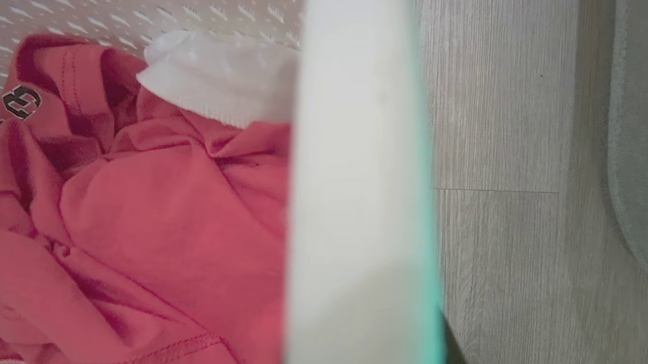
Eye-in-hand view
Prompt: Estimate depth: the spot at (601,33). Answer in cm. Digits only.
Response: 31.7

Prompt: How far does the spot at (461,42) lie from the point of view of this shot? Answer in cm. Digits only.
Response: 35.4

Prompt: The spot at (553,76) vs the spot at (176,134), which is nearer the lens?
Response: spot at (176,134)

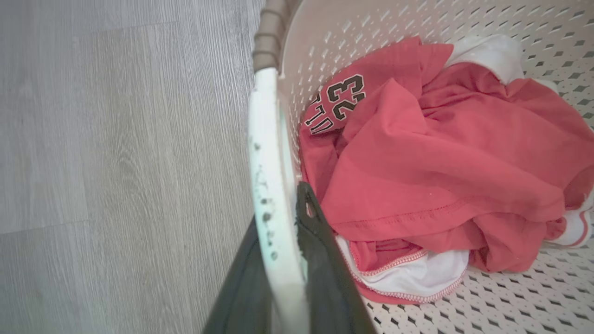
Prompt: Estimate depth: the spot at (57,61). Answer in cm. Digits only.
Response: 37.1

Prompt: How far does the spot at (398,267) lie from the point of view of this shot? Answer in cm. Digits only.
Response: 16.7

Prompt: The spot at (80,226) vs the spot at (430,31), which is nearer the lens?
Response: spot at (430,31)

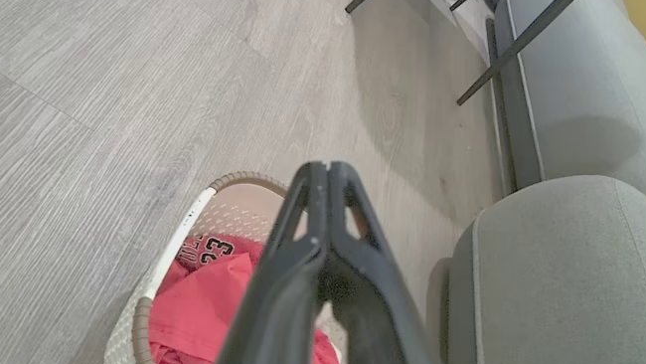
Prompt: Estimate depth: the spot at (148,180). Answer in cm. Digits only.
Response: 59.0

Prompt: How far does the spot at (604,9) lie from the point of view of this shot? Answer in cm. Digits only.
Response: 131.0

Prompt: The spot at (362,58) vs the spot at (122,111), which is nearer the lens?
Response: spot at (122,111)

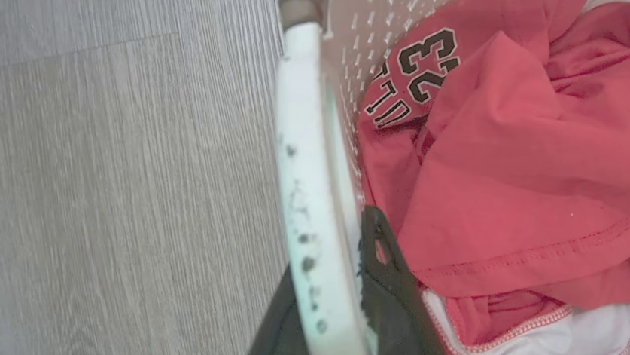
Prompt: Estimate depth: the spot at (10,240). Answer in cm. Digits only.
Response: 31.1

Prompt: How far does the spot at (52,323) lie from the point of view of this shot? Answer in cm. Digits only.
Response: 30.6

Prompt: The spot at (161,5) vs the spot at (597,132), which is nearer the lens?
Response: spot at (597,132)

